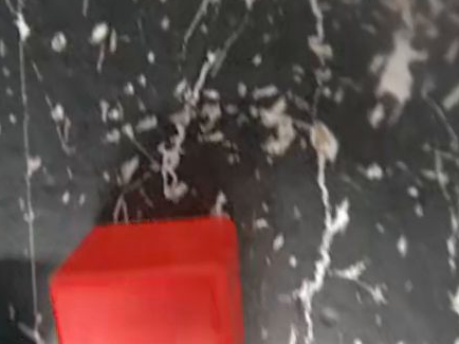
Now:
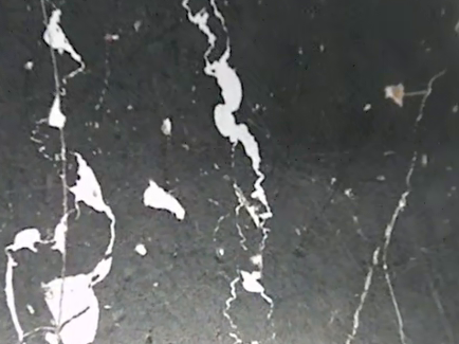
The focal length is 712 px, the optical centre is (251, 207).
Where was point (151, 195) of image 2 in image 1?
out of view
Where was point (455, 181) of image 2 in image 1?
out of view
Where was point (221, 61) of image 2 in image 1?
out of view
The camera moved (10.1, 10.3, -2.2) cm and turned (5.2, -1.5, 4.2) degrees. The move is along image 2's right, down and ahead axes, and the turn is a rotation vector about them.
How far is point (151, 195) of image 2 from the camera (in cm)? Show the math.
In image 1: out of view, so can't triangulate
Estimated depth ≈ 17.3 cm
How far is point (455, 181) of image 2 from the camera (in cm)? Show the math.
In image 1: out of view, so can't triangulate
Estimated depth ≈ 16.8 cm
